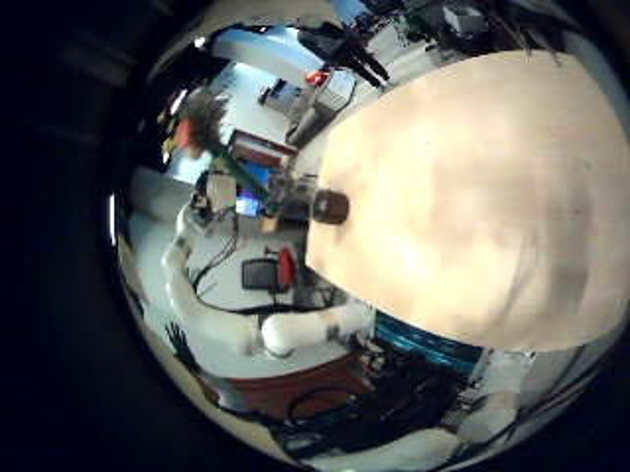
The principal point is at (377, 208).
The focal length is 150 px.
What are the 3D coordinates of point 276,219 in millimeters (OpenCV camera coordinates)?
(-902, 100, 1147)

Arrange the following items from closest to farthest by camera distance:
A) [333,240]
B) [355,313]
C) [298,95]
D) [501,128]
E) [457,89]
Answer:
[501,128]
[457,89]
[355,313]
[333,240]
[298,95]

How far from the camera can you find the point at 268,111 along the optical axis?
2.99 metres

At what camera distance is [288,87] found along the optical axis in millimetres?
2678

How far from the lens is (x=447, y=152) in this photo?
0.31 metres

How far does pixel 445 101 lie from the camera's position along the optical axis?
326 millimetres

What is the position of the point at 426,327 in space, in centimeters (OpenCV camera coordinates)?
(10.5, 26.1, 25.6)

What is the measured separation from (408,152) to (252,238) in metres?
2.70

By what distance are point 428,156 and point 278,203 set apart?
0.41m

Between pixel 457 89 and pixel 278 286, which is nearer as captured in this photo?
pixel 457 89

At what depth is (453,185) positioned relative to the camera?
28.7 cm

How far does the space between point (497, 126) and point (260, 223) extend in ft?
9.51

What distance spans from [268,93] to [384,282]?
4.83 metres

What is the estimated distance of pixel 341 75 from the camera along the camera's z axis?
218.0 cm

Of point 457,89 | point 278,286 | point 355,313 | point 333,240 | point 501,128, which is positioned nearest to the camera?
point 501,128

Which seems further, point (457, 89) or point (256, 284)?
point (256, 284)

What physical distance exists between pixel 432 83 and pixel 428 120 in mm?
163

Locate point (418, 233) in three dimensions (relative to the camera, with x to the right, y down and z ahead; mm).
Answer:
(90, 56, 322)

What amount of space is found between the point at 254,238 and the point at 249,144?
256.7 cm

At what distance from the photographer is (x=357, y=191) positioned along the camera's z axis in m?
0.50

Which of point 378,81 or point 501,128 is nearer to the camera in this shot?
point 501,128

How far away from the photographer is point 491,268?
20.9 cm

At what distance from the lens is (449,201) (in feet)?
0.94
